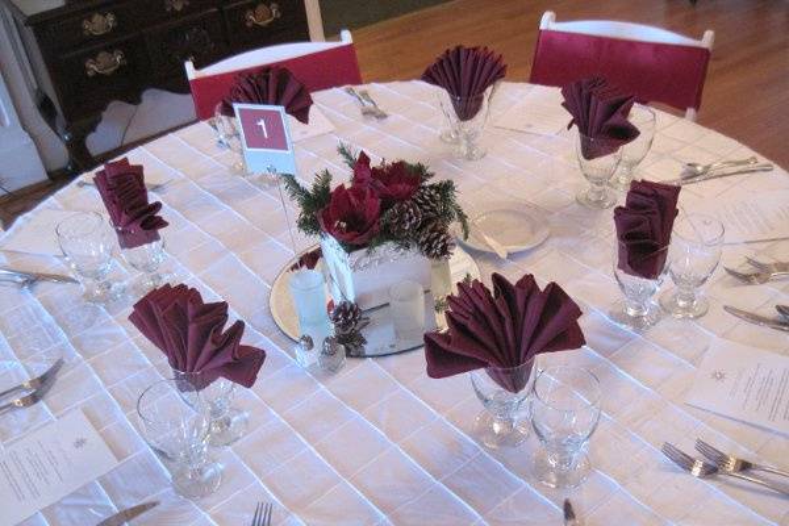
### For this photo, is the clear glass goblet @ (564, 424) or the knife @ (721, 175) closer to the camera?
the clear glass goblet

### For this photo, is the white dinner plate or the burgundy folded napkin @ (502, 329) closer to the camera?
the burgundy folded napkin

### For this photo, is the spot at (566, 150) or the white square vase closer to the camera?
the white square vase

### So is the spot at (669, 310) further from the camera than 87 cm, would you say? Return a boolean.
true

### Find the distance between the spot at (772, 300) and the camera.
187 cm

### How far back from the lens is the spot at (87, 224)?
213 cm

